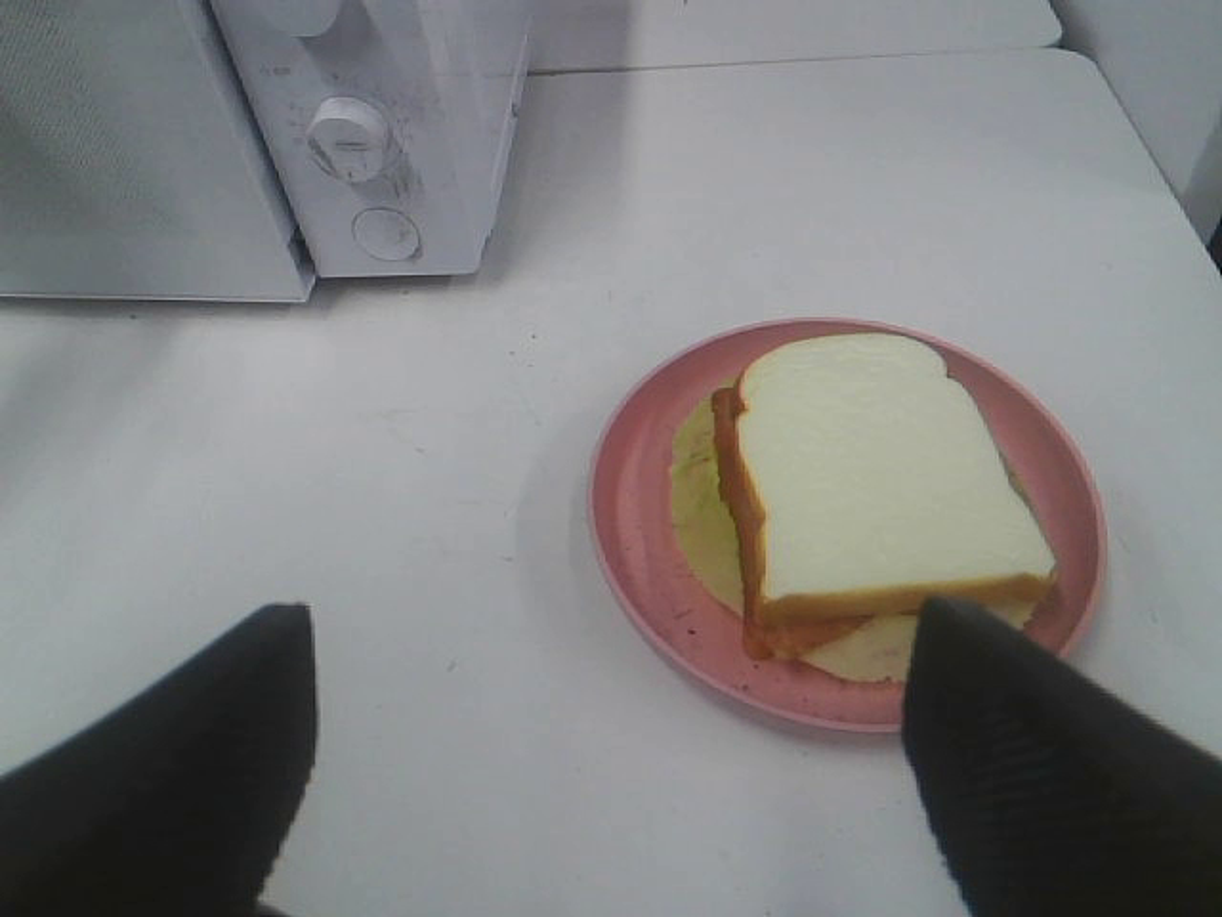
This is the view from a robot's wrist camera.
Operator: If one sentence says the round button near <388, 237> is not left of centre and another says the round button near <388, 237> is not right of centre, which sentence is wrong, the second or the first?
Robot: The first.
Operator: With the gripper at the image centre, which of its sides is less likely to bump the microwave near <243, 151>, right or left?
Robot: Right.
